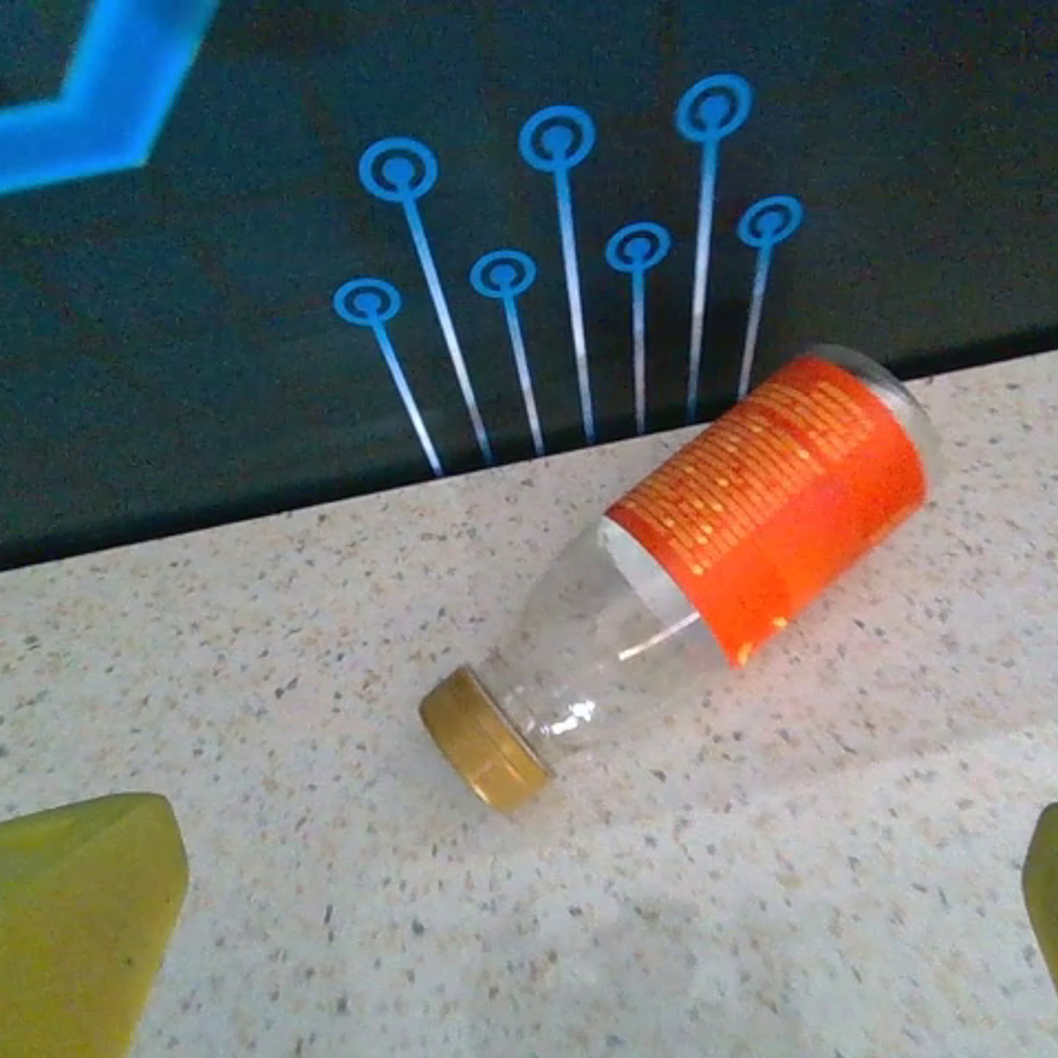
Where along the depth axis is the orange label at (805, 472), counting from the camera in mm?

225 millimeters

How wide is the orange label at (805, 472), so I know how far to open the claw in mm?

73 millimeters

